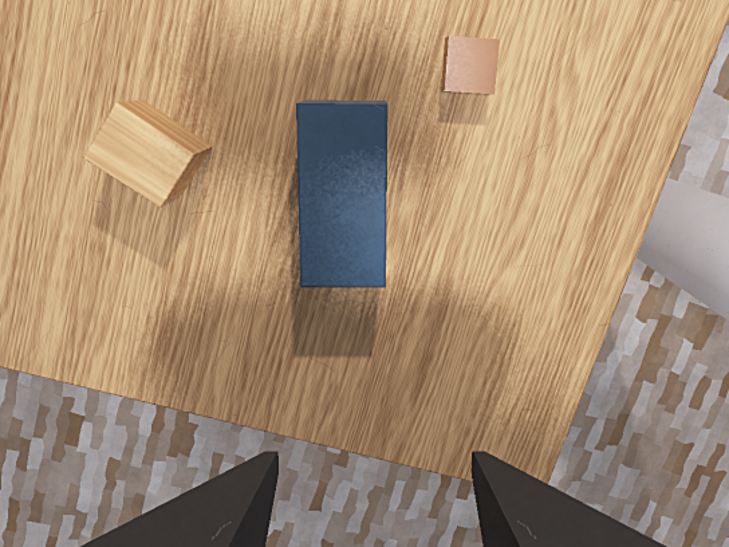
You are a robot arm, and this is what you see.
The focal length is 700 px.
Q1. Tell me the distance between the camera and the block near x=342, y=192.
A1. 392 mm.

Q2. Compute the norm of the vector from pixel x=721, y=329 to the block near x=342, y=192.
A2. 1112 mm.

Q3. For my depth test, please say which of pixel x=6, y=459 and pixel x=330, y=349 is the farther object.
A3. Pixel x=6, y=459.

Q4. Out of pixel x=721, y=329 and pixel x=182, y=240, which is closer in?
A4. Pixel x=182, y=240.

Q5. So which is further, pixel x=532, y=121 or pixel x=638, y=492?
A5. Pixel x=638, y=492.

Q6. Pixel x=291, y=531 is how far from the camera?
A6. 1386 mm.

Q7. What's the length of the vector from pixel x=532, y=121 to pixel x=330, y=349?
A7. 203 mm.

